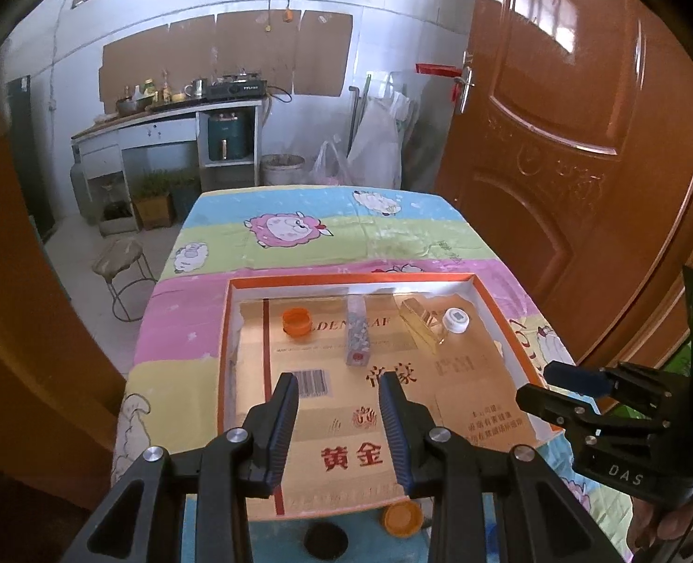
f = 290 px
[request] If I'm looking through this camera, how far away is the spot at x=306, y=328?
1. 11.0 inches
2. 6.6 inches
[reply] 1. 11.0 inches
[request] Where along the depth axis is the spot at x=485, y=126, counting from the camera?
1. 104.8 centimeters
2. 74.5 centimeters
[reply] 2. 74.5 centimeters
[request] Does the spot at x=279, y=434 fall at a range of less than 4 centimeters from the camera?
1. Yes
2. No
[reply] 2. No
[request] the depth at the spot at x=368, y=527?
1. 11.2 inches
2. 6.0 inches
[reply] 2. 6.0 inches
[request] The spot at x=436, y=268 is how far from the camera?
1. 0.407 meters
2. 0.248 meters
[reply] 1. 0.407 meters
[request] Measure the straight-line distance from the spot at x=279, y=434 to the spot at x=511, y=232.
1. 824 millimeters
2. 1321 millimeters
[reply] 1. 824 millimeters
